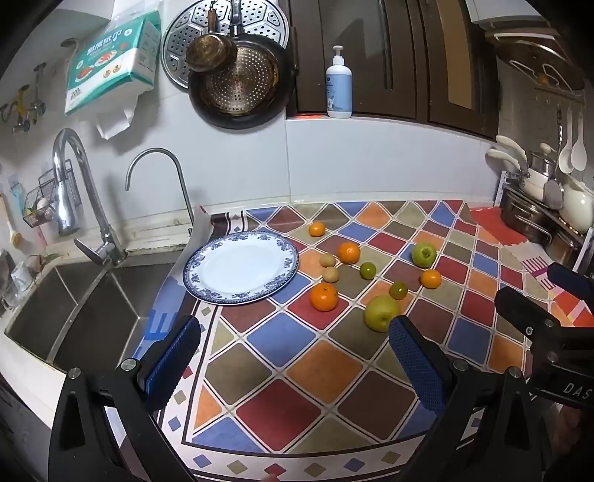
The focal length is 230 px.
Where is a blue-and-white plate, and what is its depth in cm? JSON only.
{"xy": [238, 268], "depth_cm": 41.6}
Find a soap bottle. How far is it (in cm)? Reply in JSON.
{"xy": [339, 76], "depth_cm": 39.0}
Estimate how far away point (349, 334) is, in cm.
28.4
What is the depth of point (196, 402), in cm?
20.6
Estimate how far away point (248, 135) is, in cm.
45.6
